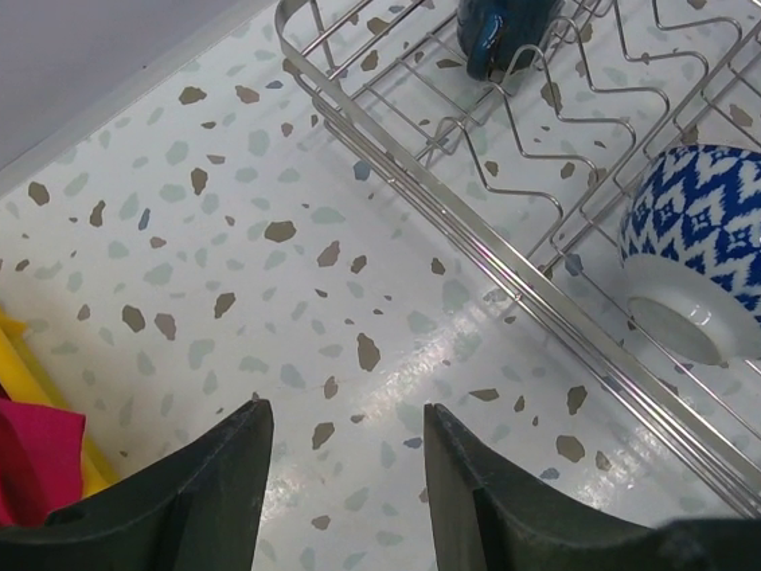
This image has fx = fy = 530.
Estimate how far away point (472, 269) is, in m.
0.349
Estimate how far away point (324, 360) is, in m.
0.337
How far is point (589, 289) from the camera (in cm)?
34.4
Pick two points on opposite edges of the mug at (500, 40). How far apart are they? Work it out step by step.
Real size ~ 5.3 cm
Opposite edges: (459, 40), (541, 40)
Size in the image = 541 - 459 = 82 px
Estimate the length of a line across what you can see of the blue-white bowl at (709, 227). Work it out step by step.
Real size ~ 9.5 cm
Opposite edges: (707, 145), (707, 363)
Size in the image = 363 - 145 = 218 px
